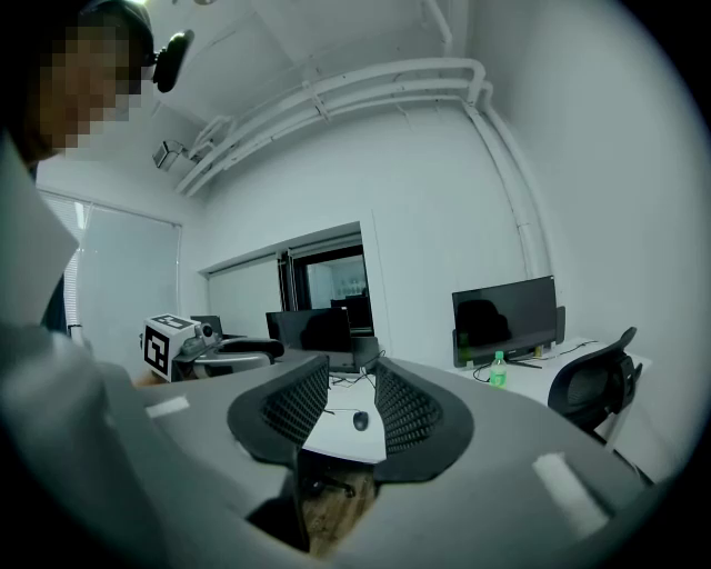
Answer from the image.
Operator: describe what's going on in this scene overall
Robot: it's a wide fisheye view of a plain white room with desks and monitors that look switched off. a person with a blurred face is at the left edge, near a white box-like thing with black square markers on it. two dark textured gripper fingers stick out in the foreground.
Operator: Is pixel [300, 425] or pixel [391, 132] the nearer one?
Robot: pixel [300, 425]
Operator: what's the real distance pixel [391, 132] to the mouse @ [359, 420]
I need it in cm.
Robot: 192.0
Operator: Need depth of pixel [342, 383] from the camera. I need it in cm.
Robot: 91.2
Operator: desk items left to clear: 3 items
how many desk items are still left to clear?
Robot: there are 3 items left to clear.
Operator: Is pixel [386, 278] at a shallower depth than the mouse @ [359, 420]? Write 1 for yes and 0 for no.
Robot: 0
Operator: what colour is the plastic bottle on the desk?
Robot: the bottle is green.
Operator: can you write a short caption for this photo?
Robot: a fisheye view of a white office with desks, dark monitors and pipes running along the ceiling.
